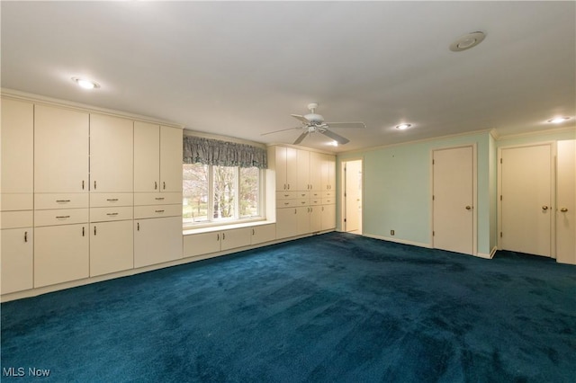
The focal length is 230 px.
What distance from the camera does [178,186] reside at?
12.9 ft

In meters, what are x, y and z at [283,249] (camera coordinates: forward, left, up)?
(4.93, 0.11, -1.24)

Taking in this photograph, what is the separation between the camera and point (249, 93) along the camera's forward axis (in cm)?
266

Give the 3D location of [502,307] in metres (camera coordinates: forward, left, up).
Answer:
(2.51, -2.34, -1.26)

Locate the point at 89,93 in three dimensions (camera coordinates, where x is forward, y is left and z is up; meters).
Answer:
(2.67, 2.30, 1.14)

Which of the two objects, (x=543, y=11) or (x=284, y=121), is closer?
(x=543, y=11)

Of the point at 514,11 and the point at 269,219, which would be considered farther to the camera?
the point at 269,219

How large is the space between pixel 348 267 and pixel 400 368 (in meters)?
2.14

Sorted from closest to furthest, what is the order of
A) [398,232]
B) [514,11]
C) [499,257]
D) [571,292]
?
[514,11] → [571,292] → [499,257] → [398,232]

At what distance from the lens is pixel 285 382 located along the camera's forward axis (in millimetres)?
1546

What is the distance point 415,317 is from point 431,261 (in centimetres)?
220

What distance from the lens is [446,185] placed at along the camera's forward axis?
15.6 ft

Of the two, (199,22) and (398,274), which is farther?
(398,274)

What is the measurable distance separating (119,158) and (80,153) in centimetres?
42

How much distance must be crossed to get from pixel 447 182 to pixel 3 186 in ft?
22.5

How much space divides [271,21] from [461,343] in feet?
9.50

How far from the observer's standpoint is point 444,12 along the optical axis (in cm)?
145

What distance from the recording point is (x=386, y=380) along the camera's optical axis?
156 centimetres

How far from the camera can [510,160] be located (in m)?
4.68

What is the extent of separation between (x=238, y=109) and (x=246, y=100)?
1.18 ft

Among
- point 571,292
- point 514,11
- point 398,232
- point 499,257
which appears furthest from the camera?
point 398,232

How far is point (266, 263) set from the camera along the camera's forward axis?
3.98 m

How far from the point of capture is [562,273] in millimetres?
3467
